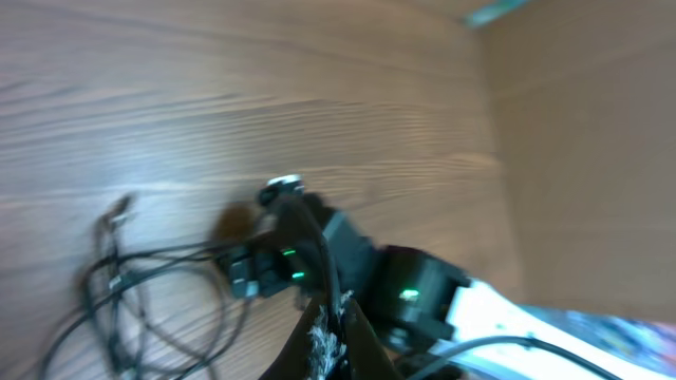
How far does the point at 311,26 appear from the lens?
0.613 metres

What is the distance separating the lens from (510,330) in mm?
279

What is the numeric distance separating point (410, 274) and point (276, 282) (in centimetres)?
16.5

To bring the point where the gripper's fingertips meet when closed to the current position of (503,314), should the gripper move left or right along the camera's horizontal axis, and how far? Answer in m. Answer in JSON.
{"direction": "right", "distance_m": 0.139}

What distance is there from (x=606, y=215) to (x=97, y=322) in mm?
1001

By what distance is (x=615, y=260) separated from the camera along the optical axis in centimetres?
80.3

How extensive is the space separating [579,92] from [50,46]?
3.296ft

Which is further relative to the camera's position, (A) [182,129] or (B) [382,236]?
(B) [382,236]

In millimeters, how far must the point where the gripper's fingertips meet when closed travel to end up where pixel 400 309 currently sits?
204

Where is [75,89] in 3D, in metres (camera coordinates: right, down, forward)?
(-0.300, -0.116, 0.386)

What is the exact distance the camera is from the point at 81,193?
37.8 centimetres

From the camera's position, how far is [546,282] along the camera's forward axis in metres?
0.926

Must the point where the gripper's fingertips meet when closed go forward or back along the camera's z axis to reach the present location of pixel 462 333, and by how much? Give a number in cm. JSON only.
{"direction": "forward", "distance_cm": 18.1}

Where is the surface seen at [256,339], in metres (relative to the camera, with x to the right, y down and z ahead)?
(-0.116, 0.208, 0.479)

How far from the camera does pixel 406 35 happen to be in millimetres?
783

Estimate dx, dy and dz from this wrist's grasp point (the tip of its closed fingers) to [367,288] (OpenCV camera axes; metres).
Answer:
(0.027, 0.056, 0.219)

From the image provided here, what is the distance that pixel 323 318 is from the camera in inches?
3.14

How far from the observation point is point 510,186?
96.9 centimetres

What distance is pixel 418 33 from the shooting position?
814 millimetres

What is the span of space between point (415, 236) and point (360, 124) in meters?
0.259

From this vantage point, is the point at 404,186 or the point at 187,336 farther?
the point at 404,186

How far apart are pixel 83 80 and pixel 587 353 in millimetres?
572

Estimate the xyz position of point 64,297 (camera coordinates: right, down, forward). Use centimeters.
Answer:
(-28.9, 11.2, 35.8)

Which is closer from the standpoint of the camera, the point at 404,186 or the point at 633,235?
the point at 404,186

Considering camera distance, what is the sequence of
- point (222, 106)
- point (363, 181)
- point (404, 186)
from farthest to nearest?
point (404, 186) → point (363, 181) → point (222, 106)

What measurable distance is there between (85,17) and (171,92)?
120 mm

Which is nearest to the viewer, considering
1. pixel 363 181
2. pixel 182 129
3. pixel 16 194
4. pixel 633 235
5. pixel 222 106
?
pixel 16 194
